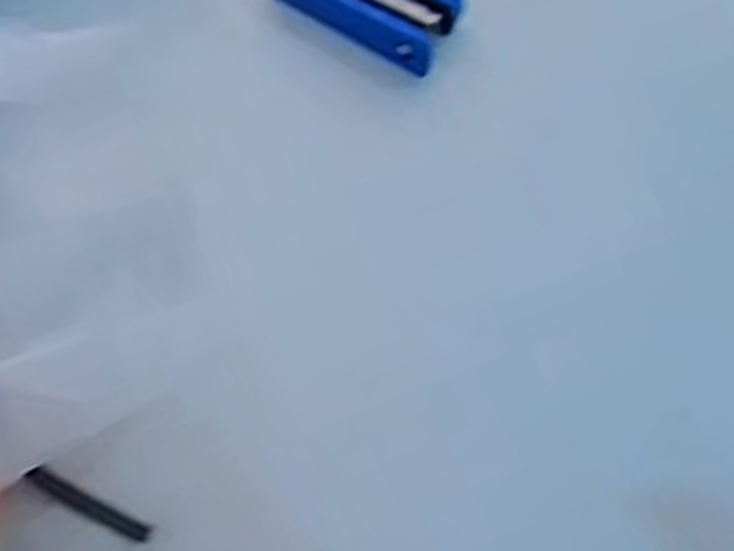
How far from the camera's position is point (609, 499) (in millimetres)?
545

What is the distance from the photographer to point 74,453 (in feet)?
1.68

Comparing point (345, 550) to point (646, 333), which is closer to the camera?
point (345, 550)

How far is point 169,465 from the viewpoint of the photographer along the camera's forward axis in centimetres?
52.6

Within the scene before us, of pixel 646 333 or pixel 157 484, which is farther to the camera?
pixel 646 333

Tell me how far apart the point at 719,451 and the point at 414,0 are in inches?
12.25

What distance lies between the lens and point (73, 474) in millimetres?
507

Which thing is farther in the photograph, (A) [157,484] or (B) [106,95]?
(B) [106,95]

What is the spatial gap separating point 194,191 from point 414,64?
0.505ft

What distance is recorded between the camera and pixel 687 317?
59.0 cm

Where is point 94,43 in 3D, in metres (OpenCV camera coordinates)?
(-0.162, -0.138, 0.635)

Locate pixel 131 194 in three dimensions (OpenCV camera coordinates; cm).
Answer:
(-13.0, -4.5, 59.0)

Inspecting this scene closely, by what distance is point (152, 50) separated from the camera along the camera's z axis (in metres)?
0.64

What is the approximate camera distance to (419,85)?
0.64 metres

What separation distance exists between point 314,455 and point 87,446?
0.11 m

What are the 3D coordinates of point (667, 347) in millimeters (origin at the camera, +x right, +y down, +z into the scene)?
(164, 39, 578)

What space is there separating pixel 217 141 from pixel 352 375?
6.13 inches

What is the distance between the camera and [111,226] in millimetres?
578

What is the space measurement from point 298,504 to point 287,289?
11.9 centimetres

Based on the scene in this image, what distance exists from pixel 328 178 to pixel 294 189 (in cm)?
2.1

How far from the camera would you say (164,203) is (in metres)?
0.59
